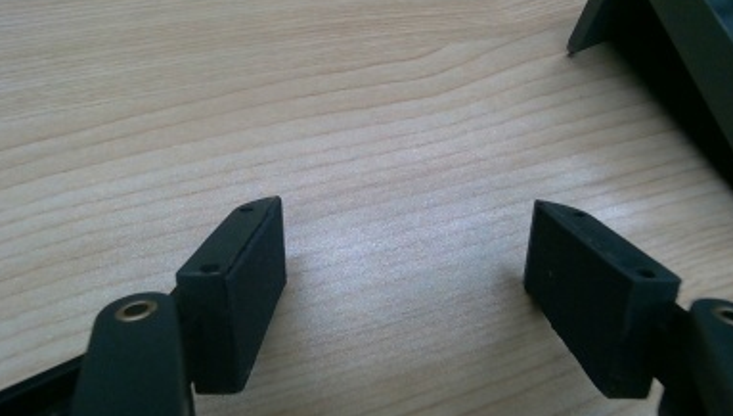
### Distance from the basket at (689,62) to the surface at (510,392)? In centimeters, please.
10.0 cm

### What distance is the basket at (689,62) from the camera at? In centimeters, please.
11.2 cm

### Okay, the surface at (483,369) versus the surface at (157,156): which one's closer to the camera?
The surface at (483,369)

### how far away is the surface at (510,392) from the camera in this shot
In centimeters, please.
9.8 cm

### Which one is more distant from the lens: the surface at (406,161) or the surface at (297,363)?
The surface at (406,161)

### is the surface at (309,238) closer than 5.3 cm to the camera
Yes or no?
No

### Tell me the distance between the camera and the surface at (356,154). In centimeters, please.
12.9 cm

